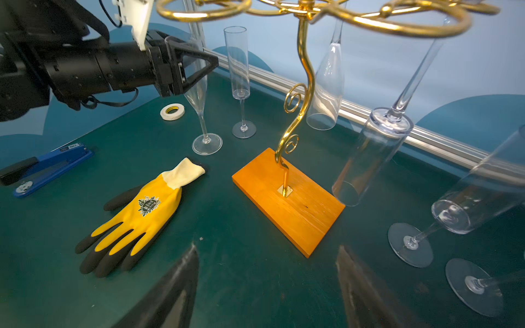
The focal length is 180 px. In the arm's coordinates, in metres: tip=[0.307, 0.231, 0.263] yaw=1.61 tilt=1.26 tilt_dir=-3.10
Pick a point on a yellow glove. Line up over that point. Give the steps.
Yellow glove: pixel (141, 220)
Spot straight below the gripper: (264, 319)
Gap right in the picture ≈ -0.229 m
Gap up in the picture ≈ 0.127 m
Picture right, in the arm's axes = (cos(yaw), sin(yaw)) = (cos(1.61), sin(1.61)) = (-0.039, 0.999)
Picture up, in the arm's axes = (-sin(yaw), cos(yaw)) = (-0.999, -0.039)
Move = gap right × picture right + gap up × picture up = -0.229 × (-0.039, 0.999) + 0.127 × (-0.999, -0.039) = (-0.118, -0.234) m
New position = tip + move = (0.307, 0.231) + (-0.118, -0.234) = (0.189, -0.003) m
Length of the move = √((-0.118)² + (-0.234)²) = 0.262 m
Lined up already (within 0.02 m)? 0.262 ≥ 0.02, so no
